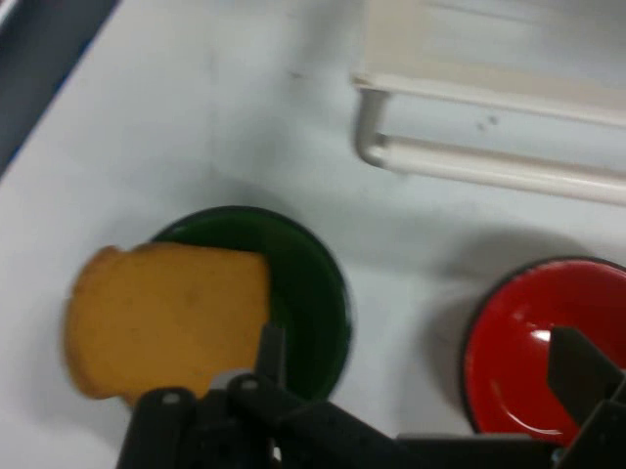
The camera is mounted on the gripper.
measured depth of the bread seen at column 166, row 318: 14.3 inches
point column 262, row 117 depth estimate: 18.3 inches
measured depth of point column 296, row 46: 19.0 inches
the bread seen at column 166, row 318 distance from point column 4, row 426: 5.7 inches
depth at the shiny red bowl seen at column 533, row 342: 16.9 inches
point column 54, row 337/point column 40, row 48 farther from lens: point column 40, row 48
